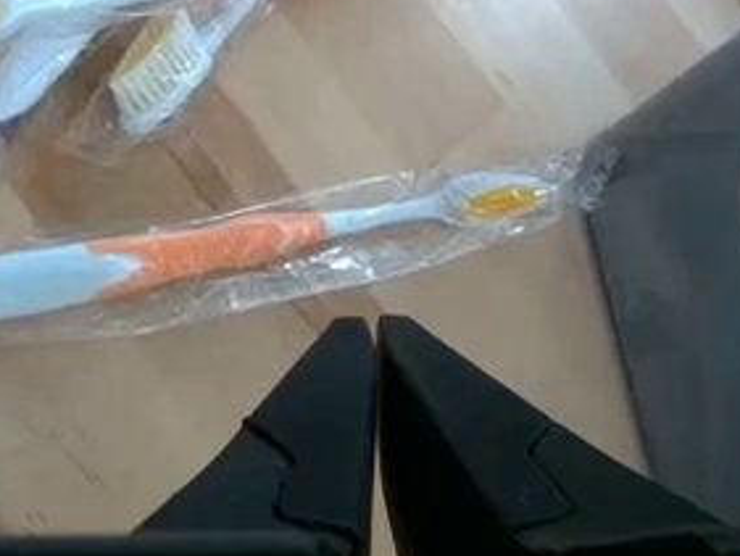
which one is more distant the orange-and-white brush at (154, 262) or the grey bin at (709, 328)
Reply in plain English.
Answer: Of the orange-and-white brush at (154, 262) and the grey bin at (709, 328), the more distant from the viewpoint is the grey bin.
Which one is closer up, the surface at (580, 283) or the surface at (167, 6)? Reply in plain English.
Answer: Of the surface at (580, 283) and the surface at (167, 6), the one in front from the camera's view is the surface at (167, 6).
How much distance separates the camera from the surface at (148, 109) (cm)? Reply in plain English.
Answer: The picture puts the surface at (148, 109) at a depth of 20 cm.
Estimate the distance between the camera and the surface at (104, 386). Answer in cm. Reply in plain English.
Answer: Relative to the camera, the surface at (104, 386) sits at a depth of 19 cm.
